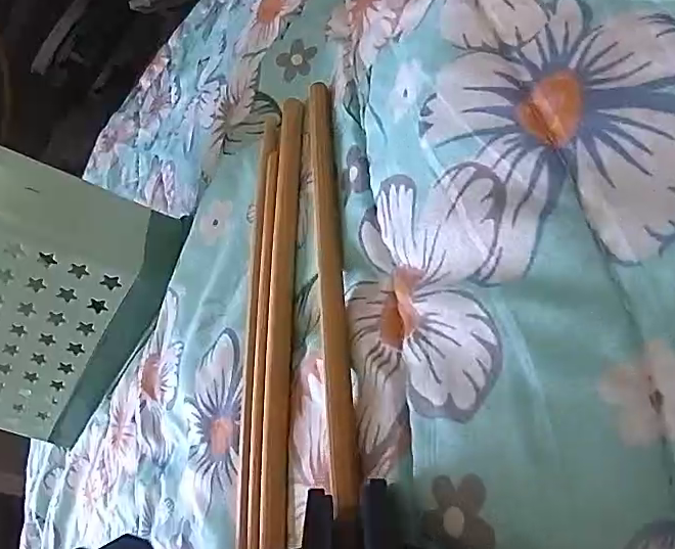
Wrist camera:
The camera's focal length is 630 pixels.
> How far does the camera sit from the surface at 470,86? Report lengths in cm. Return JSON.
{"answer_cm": 13.3}
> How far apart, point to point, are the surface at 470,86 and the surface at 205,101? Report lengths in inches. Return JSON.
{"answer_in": 8.5}
